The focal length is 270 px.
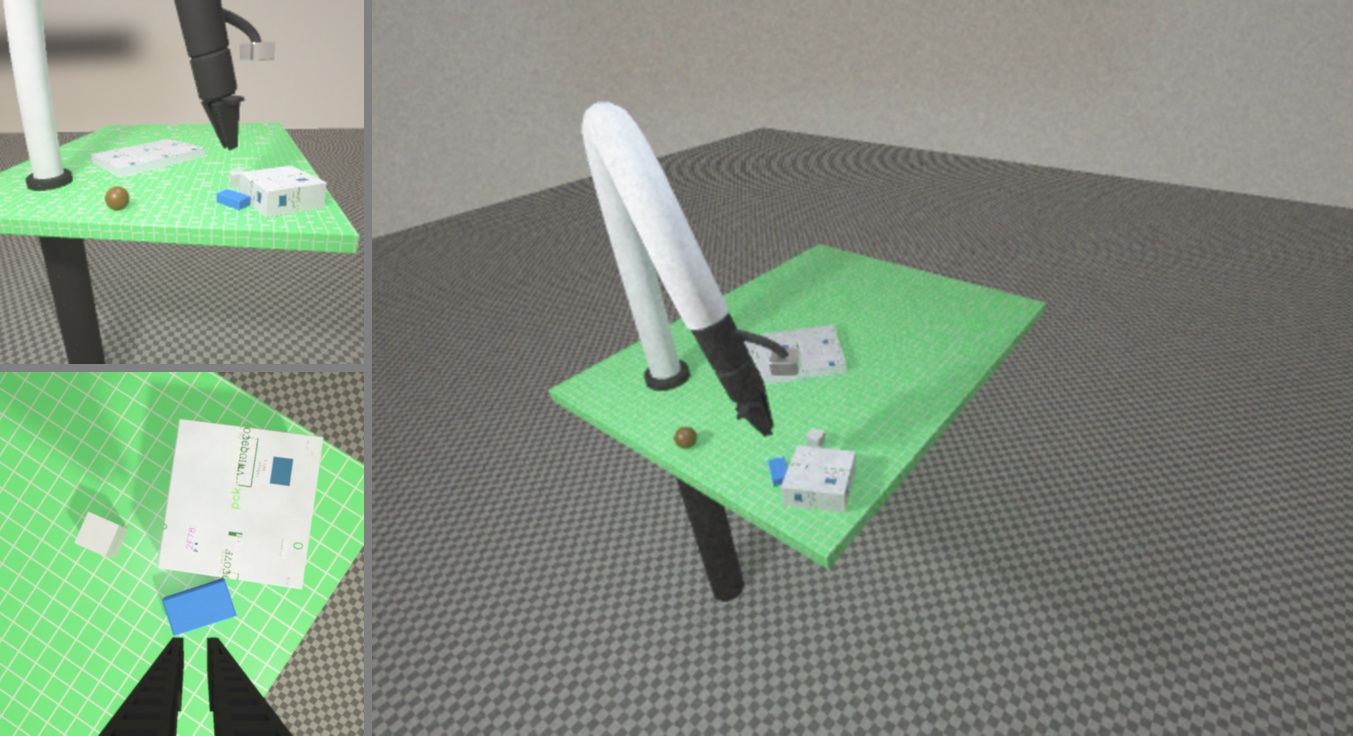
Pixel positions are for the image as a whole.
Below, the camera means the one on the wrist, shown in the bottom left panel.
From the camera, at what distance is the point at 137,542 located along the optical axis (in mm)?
217

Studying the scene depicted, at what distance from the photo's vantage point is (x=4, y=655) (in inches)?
8.78

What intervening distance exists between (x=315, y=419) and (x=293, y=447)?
0.945 meters

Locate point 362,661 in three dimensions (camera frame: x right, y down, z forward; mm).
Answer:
(615, 365, 898)

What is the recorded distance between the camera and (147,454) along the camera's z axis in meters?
0.217

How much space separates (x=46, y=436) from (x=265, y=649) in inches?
9.62

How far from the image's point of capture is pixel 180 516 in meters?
0.172

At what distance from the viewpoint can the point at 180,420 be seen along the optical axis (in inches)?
6.82

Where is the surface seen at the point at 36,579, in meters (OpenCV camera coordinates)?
(-0.117, 0.020, 0.222)

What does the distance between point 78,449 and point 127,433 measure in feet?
0.136

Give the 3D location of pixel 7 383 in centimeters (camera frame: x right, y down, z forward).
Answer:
(-14.2, -14.0, 22.7)

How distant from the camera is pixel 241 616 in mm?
209

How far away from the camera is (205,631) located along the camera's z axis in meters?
0.211

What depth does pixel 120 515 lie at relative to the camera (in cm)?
21.8

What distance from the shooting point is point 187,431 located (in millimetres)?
173

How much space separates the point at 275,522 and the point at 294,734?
1030 mm
